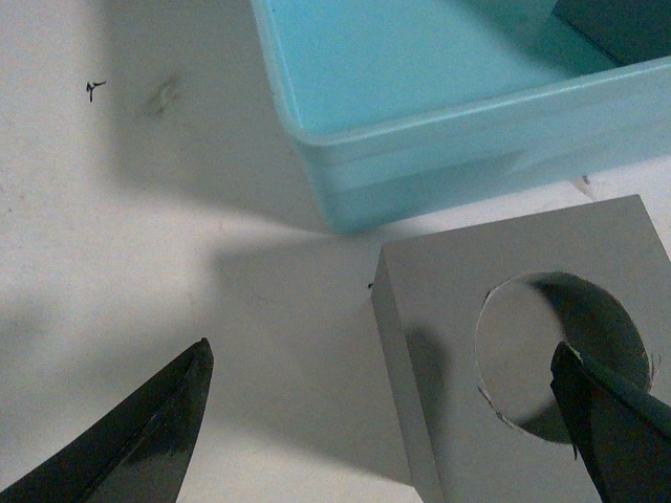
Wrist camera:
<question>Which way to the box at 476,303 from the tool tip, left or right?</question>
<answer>For the box at 476,303, it's right.</answer>
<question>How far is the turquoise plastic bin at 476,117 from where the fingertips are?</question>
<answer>approx 3 inches</answer>
